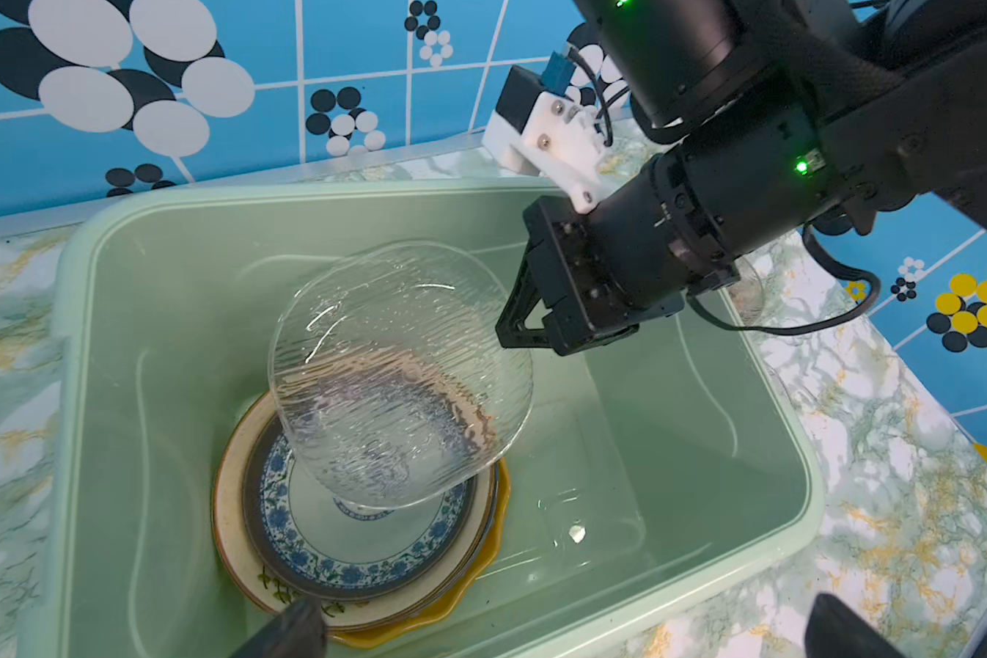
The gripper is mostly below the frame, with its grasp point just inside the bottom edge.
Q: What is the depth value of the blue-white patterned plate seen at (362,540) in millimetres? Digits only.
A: 346
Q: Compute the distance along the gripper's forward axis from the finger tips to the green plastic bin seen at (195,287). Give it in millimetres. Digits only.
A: 205
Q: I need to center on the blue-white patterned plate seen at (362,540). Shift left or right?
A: left
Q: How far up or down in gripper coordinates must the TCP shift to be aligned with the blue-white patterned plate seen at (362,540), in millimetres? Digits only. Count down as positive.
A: 184
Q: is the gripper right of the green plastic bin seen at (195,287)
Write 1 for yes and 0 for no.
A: 1
